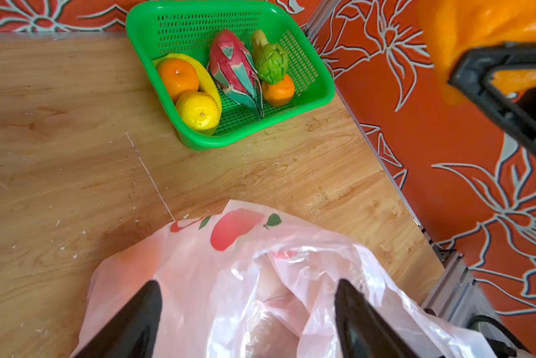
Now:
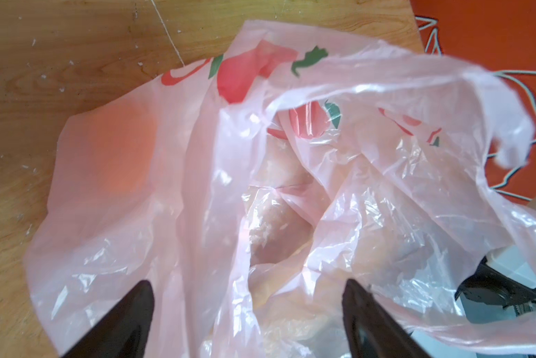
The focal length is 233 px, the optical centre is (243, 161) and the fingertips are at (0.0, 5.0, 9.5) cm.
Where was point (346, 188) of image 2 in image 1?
[319, 303]
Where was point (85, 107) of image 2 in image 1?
[92, 266]
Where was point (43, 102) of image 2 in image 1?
[60, 269]
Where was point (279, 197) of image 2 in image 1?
[267, 311]
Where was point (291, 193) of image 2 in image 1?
[276, 305]
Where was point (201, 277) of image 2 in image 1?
out of view
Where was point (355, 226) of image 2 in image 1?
[331, 339]
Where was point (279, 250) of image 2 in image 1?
out of view
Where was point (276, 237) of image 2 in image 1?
[266, 353]
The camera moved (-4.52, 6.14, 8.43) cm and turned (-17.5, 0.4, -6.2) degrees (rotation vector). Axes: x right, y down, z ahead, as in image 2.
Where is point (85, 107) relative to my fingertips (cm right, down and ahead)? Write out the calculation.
Same point in image 1: (92, 266)
Lens distortion: small, but non-square pixels can throw off triangulation
Estimated depth ≈ 23.6 cm
Right of the camera ≈ -16.1 cm
Down from the camera ≈ -5.1 cm
Offset = (right, down, depth) - fingertips = (-16.1, -5.1, 23.6) - (0.0, 5.0, 9.5) = (-16.1, -10.1, 14.1) cm
Would closing now pinch that exact spot? no
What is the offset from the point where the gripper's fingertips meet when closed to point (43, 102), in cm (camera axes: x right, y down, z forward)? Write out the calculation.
Same point in image 1: (60, 269)
Lens distortion: small, but non-square pixels can throw off triangulation
Estimated depth ≈ 22.1 cm
Right of the camera ≈ -19.1 cm
Down from the camera ≈ -5.2 cm
Offset = (right, down, depth) - fingertips = (-19.1, -5.2, 22.1) - (0.0, 5.0, 9.5) = (-19.1, -10.2, 12.6) cm
Would closing now pinch that exact spot? no
